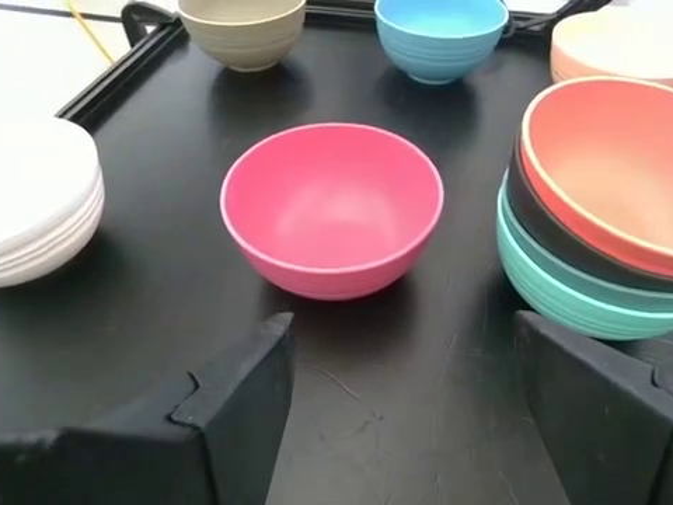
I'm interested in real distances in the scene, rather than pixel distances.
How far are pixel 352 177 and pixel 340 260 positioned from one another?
7.0 cm

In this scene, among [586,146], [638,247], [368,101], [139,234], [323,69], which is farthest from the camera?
[323,69]

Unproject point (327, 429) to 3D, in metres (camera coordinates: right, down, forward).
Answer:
(-0.005, 0.107, 0.273)

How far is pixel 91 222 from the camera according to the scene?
1.087ft

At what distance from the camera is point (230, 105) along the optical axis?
514mm

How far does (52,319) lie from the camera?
334mm

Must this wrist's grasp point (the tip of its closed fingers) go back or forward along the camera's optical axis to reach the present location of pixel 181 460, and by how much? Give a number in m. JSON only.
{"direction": "back", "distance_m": 0.054}

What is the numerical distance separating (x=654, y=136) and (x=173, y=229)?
0.37 metres

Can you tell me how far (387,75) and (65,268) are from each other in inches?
15.79

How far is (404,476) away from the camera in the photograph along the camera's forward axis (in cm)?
25.3

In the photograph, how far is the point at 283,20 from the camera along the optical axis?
1.634 feet

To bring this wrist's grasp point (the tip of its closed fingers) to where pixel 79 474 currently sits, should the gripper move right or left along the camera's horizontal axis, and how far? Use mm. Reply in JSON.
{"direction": "left", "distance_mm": 38}

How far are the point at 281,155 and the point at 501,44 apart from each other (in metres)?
0.41

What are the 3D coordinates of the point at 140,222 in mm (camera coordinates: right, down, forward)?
(-166, -26, 397)

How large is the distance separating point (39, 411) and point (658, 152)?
1.411 ft

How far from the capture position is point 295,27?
0.52m

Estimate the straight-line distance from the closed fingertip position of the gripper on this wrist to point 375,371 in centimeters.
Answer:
19.7

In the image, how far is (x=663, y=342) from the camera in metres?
0.30

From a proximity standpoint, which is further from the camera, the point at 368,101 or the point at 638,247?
the point at 368,101

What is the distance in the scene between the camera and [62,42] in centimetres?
243.9

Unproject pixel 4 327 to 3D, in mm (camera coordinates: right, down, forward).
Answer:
(-233, 53, 331)

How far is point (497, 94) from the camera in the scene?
514 millimetres

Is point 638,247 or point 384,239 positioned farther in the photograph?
point 384,239

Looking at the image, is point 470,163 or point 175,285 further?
point 470,163

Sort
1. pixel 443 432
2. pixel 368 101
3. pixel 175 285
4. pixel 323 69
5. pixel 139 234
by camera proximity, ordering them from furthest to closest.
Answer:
pixel 323 69, pixel 368 101, pixel 139 234, pixel 175 285, pixel 443 432

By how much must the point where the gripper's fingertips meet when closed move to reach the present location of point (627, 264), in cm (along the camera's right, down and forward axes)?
(12.3, -1.5, 10.1)

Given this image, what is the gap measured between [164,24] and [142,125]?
0.21 m
